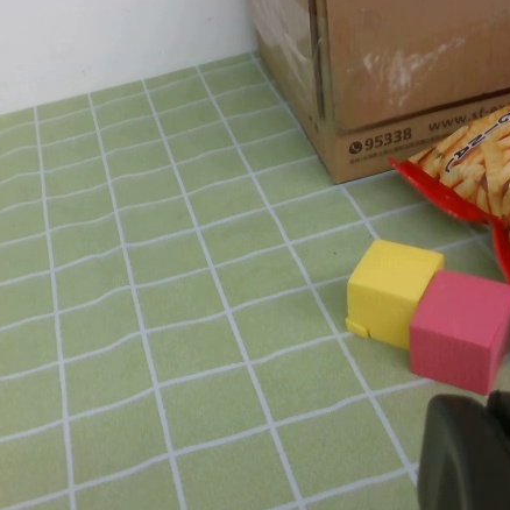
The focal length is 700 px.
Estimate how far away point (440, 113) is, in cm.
42.8
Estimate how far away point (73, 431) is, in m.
0.35
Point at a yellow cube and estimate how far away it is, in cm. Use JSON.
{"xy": [389, 281], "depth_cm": 33.3}
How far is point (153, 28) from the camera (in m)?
0.60
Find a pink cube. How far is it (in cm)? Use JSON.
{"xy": [459, 328], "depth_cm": 30.4}
